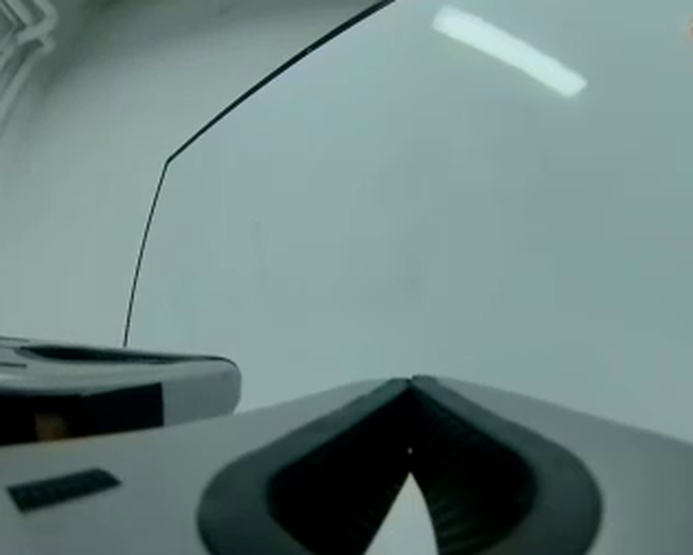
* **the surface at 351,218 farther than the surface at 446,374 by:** 0.090 meters.
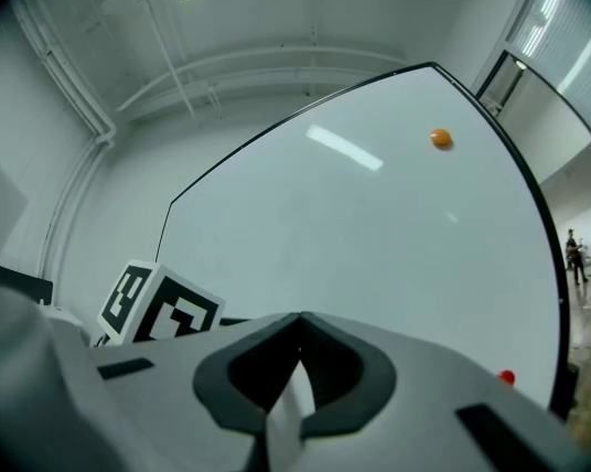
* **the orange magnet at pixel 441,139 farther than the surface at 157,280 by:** 0.064 meters.
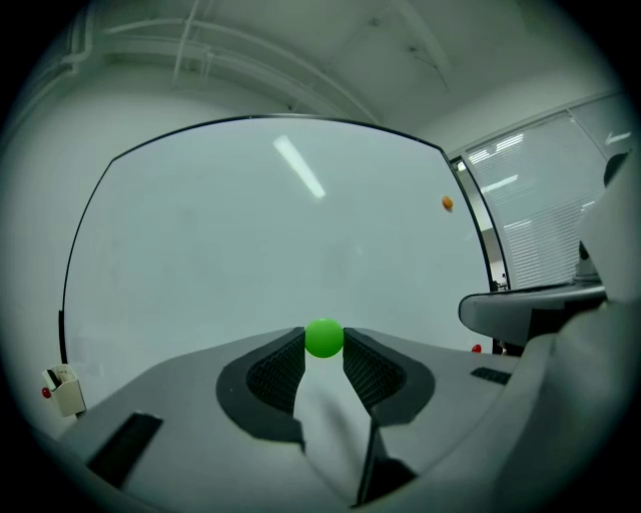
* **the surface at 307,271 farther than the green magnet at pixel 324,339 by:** 0.093 meters.
